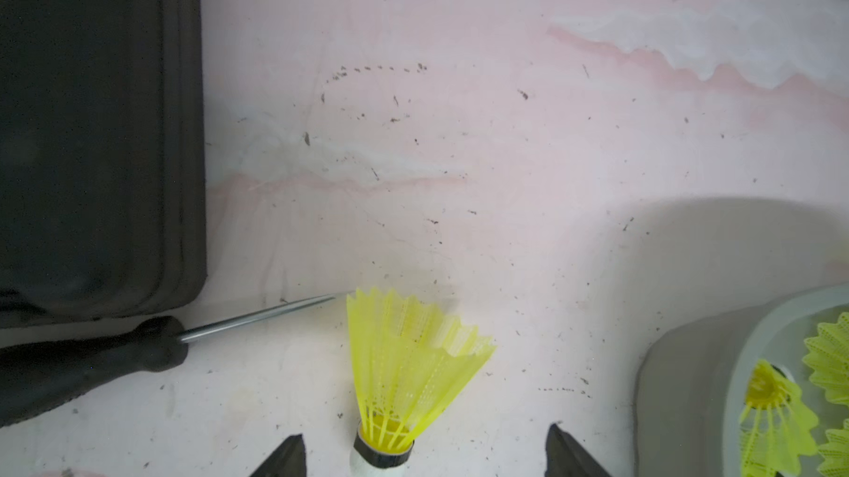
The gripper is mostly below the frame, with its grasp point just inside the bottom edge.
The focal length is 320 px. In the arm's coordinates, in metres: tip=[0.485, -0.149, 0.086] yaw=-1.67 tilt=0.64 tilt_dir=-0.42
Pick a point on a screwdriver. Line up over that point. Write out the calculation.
Screwdriver: at (81, 360)
Going straight down, the gripper lands at: (410, 422)
Offset right in the image ≈ -0.120 m
Offset up in the image ≈ 0.024 m
Image right, in the arm's axes = (cos(yaw), sin(yaw)) = (cos(-1.67), sin(-1.67)) = (-0.099, -0.995)
Image up, in the arm's axes = (-sin(yaw), cos(yaw)) = (0.995, -0.099)
Move = offset right × image right + offset up × image up = -0.120 × (-0.099, -0.995) + 0.024 × (0.995, -0.099) = (0.036, 0.117) m
Goal = tip + move = (0.485, -0.149) + (0.036, 0.117) = (0.521, -0.032) m
Distance to move = √(0.036² + 0.117²) = 0.122 m
Lined up to begin with (within 0.02 m)? 0.122 ≥ 0.02, so no
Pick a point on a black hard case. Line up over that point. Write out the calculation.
Black hard case: at (81, 156)
Going straight down, the gripper lands at: (410, 422)
Offset right in the image ≈ -0.095 m
Offset up in the image ≈ 0.079 m
Image right, in the arm's axes = (cos(yaw), sin(yaw)) = (cos(-1.67), sin(-1.67)) = (-0.099, -0.995)
Image up, in the arm's axes = (-sin(yaw), cos(yaw)) = (0.995, -0.099)
Move = offset right × image right + offset up × image up = -0.095 × (-0.099, -0.995) + 0.079 × (0.995, -0.099) = (0.088, 0.087) m
Goal = tip + move = (0.485, -0.149) + (0.088, 0.087) = (0.573, -0.062) m
Distance to move = √(0.088² + 0.087²) = 0.124 m
Lined up to begin with (within 0.02 m)? 0.124 ≥ 0.02, so no
